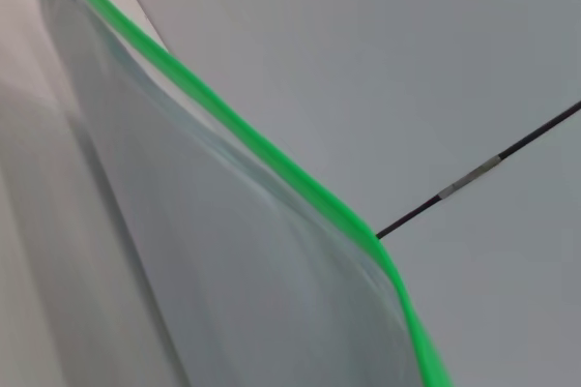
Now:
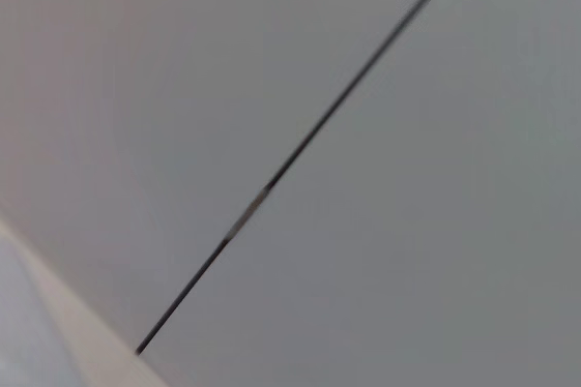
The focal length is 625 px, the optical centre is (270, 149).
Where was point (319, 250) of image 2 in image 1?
[540, 234]
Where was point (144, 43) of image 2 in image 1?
out of view
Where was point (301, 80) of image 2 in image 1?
[574, 48]
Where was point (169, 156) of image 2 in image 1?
[395, 99]
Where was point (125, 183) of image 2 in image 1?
[341, 116]
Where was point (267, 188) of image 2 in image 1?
[497, 156]
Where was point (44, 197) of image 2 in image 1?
[256, 111]
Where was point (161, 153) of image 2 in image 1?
[387, 94]
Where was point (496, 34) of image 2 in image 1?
out of view
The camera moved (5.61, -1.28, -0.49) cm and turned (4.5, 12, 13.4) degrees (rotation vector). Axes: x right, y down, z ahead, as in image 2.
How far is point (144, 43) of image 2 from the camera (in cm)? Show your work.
Same point in image 1: out of view, so can't triangulate
Depth by eye ≈ 40.8 cm
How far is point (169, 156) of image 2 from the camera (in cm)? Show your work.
Same point in image 1: (395, 99)
Lens distortion: small
Without the rotation = (395, 99) rotated by (-4.5, -12, -13.4) degrees = (254, 136)
Shift in x = 254 − 169 = 85 px
Pixels from centre = 254 − 270 = -16 px
Depth = (focal length × move right − pixels from centre × move ahead) / shift = (625 × 5.61 − (-16) × (-0.49)) / 85 = (3506.25 − 7.84) / 85 = 3498.41 / 85 = 41.2 cm
